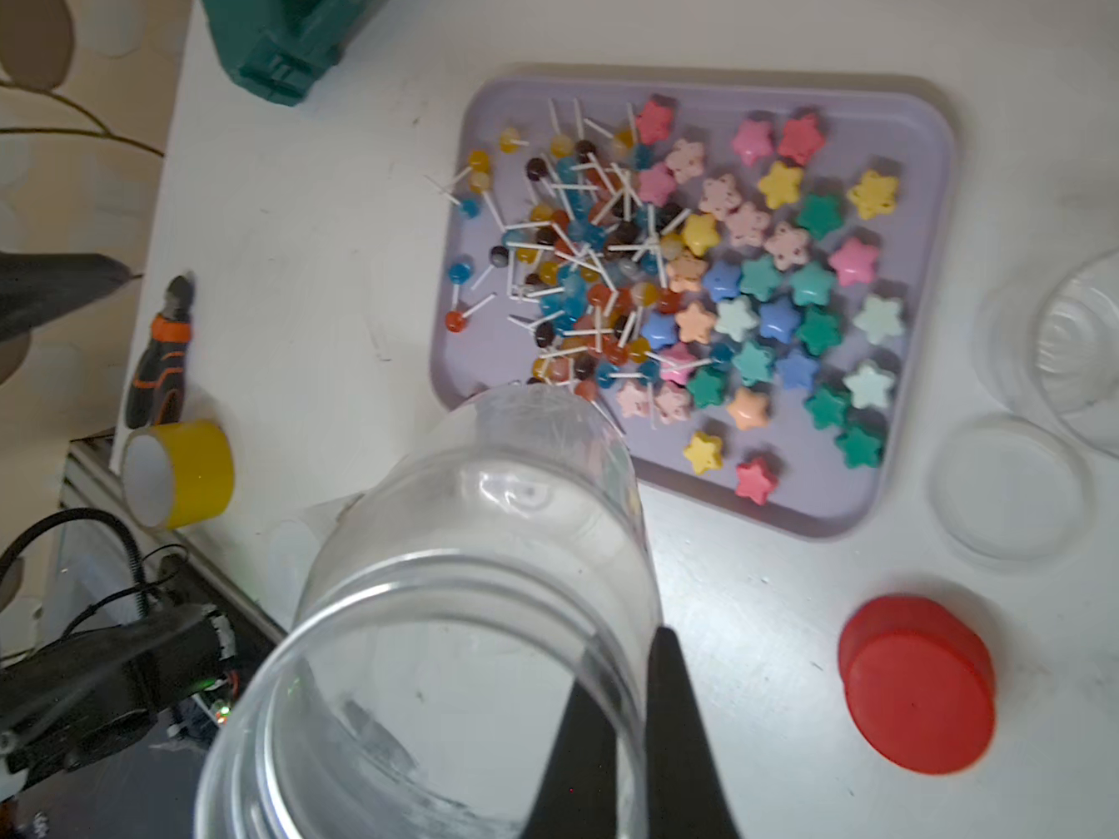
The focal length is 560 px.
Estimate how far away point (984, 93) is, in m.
0.273
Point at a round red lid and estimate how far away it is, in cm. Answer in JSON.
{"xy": [914, 661], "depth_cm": 26.4}
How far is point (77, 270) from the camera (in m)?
0.191
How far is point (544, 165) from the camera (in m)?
0.371
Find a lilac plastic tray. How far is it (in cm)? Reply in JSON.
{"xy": [887, 134], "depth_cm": 28.8}
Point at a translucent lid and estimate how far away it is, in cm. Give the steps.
Position in the image: (1009, 480)
Edge pixels: (1011, 418), (1011, 568)
Apparent size = 568 - 418 = 150 px
Physical size ≈ 6.8 cm
Depth = focal length · physical size / apparent size = 560 · 6.8 / 150 = 25.4 cm
